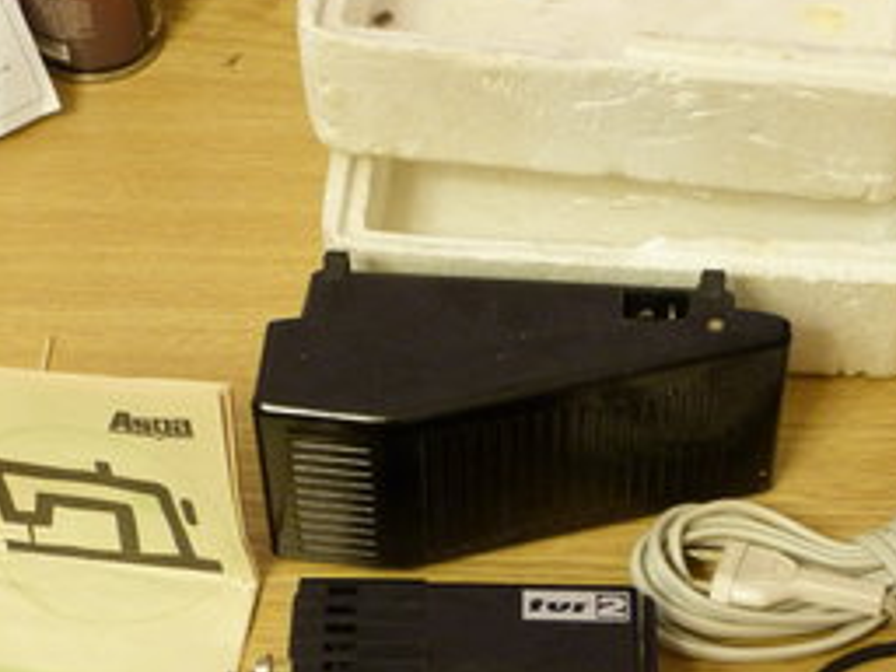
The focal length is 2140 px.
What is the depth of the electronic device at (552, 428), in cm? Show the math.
Edge pixels: (251, 404), (776, 432)
True size ≈ 20.1 cm
Apparent size = √((776 − 251)² + (432 − 404)²) = 526 px
Depth = focal length × true size / apparent size = 2140 × 20.1 / 526 = 81.8 cm
